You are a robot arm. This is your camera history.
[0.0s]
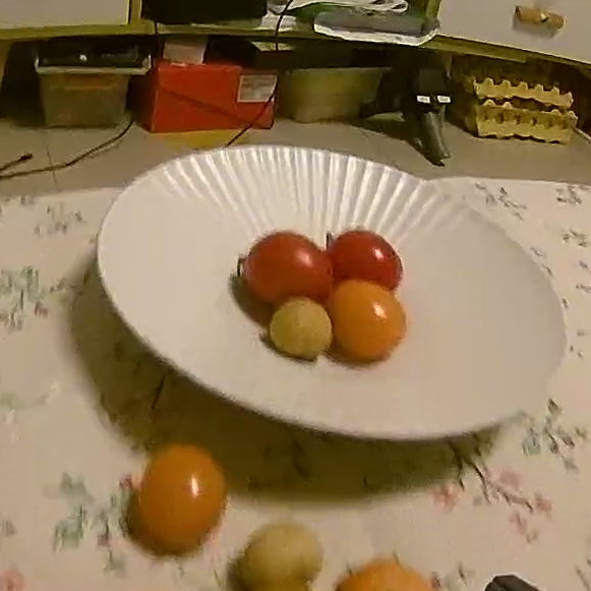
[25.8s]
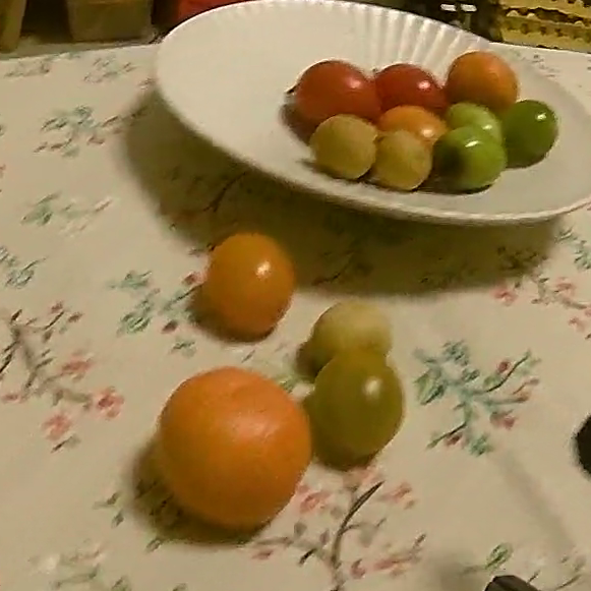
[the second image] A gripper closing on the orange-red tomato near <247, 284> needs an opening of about 30 mm.
